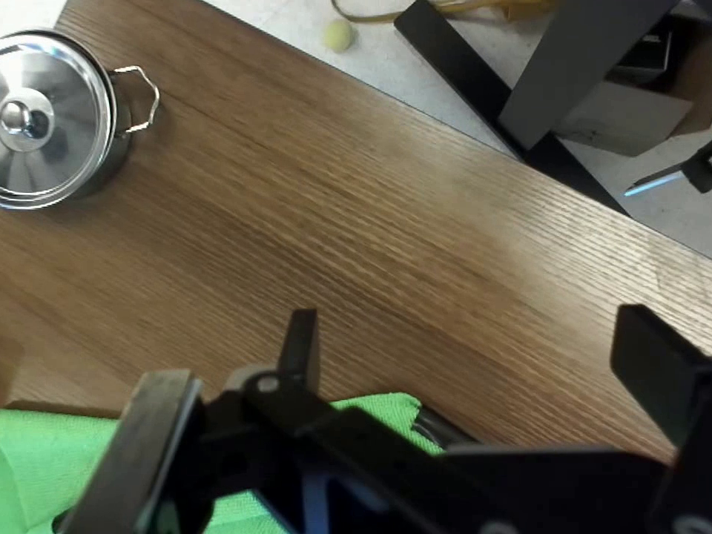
What's the distance from my viewpoint to the towel near (50, 452) in mm? About 340 mm from the camera.
How much distance separates the camera from the lidded metal pot near (28, 122) in mm? About 327 mm from the camera.
The point at (655, 162) and the point at (92, 130): which one is nearer to the camera? The closer one is the point at (92, 130).
Which of the point at (45, 52) and the point at (687, 95) is at the front, depth-wise? Looks like the point at (45, 52).
Would you say the point at (334, 450) sits under 200 mm away from the camera? True or false? true
So how far is the towel near (50, 452) from the lidded metal pot near (28, 122) in mm? Roughly 198 mm in a straight line.
